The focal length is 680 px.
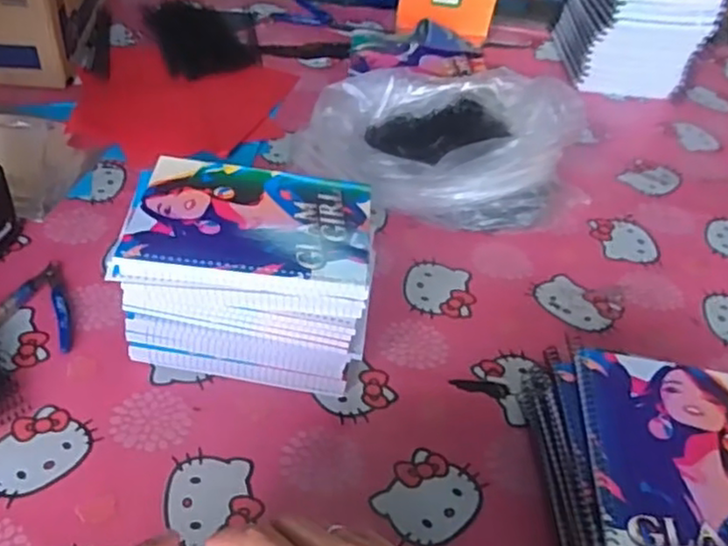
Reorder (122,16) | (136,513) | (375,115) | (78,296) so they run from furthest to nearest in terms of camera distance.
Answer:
(122,16), (375,115), (78,296), (136,513)

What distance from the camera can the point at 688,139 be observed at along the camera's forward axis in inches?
42.30

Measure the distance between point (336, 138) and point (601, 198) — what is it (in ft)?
1.15

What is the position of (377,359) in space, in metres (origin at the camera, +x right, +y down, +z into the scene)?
(0.012, 0.082, 0.656)

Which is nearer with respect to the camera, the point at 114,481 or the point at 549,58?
the point at 114,481

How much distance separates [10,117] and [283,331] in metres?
0.59

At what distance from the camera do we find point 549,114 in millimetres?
810

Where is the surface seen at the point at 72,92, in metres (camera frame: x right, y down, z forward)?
(-0.419, -0.260, 0.949)

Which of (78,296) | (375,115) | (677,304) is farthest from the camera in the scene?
(375,115)

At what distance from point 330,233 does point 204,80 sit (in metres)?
0.55

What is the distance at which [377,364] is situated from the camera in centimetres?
65.2

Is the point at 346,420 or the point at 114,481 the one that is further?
the point at 346,420

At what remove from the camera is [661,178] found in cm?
97.4

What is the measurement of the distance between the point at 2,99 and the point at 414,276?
639mm

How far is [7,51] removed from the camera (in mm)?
915

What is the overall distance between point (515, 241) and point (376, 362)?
26.3cm

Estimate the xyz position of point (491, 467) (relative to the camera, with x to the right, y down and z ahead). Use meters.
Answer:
(0.106, 0.163, 0.585)

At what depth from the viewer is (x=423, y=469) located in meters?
0.57

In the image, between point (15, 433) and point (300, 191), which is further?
point (300, 191)

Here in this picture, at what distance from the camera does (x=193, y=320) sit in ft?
1.90

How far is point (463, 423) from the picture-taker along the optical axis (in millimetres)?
616

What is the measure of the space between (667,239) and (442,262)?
29.3 centimetres

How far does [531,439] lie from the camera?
23.96 inches
